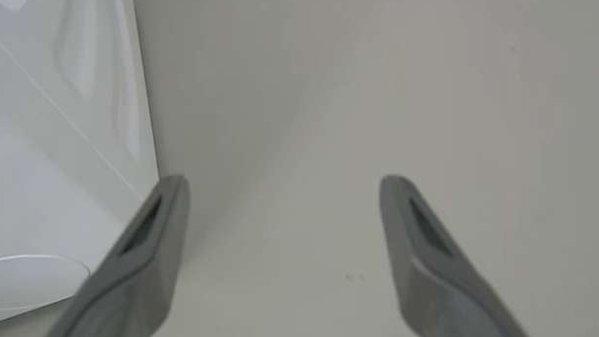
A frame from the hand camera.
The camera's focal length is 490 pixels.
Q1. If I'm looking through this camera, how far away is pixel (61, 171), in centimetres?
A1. approximately 32.5 cm

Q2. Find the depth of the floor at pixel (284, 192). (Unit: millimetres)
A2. approximately 539 mm

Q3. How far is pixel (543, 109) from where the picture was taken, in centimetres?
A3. approximately 53.7 cm

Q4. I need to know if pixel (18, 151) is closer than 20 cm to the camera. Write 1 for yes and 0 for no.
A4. 0

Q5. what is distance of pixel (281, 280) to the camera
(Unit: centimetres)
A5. approximately 48.6 cm

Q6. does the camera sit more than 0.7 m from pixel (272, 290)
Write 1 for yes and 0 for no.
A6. 0

